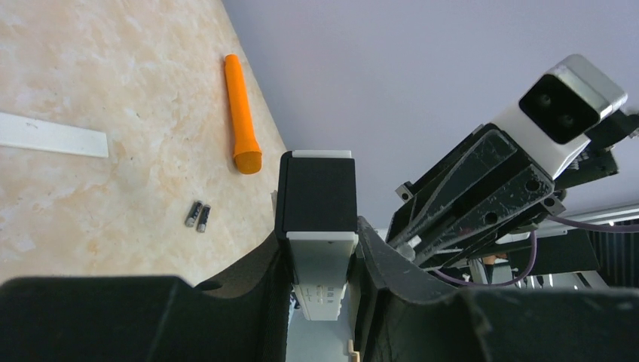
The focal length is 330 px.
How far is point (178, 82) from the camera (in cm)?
48.7
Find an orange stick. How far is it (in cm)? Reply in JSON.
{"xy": [247, 154], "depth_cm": 56.1}
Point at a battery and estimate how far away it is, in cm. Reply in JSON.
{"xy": [196, 207], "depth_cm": 45.2}
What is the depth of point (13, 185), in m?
0.264
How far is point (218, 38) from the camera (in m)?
0.627
